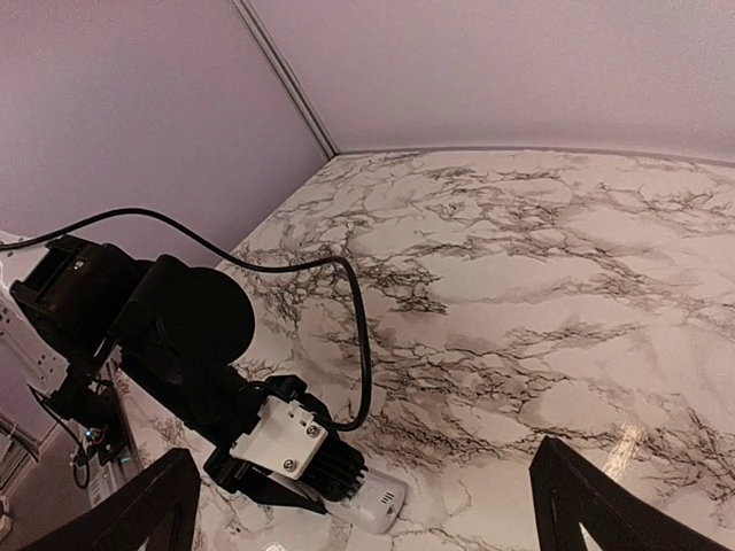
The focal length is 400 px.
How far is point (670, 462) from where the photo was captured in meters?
0.193

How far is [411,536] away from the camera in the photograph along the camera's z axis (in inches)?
9.93

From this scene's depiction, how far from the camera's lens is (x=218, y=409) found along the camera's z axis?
0.247 m

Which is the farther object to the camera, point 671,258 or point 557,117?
point 557,117

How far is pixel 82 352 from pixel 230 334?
10.7 centimetres

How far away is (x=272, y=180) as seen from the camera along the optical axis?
0.927 meters

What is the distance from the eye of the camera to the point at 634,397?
24.2 cm

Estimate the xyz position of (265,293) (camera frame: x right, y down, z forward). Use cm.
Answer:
(-14.6, 3.2, 61.3)

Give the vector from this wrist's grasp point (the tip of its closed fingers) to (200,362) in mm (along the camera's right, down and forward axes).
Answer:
(-82, -6, 93)

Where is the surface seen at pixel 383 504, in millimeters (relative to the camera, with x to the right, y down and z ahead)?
(19, 177, 267)

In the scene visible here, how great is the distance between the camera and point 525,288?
1.231ft

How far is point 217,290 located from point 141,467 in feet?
1.360

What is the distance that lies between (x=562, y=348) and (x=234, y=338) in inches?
10.48

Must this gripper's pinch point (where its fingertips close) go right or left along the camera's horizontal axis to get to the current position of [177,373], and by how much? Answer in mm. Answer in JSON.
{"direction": "left", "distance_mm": 104}

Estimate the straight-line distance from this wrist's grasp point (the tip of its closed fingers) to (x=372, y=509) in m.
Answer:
0.214

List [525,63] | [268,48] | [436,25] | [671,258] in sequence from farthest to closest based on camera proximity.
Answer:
[268,48] > [436,25] > [525,63] > [671,258]

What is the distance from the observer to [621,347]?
277mm

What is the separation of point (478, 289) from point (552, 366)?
128 mm

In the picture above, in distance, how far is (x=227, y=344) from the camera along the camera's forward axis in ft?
0.657

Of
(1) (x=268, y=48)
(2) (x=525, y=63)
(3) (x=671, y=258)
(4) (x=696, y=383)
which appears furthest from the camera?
(1) (x=268, y=48)

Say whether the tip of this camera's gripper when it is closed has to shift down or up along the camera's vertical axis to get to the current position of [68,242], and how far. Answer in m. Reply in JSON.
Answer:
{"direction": "up", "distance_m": 0.072}

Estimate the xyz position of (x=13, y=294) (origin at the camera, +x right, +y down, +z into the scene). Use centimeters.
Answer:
(-23.2, 1.5, 19.5)

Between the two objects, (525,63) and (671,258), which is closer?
(671,258)

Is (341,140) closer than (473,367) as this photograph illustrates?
No

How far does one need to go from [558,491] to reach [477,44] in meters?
0.606

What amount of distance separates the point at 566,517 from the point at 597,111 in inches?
21.86

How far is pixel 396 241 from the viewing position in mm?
545
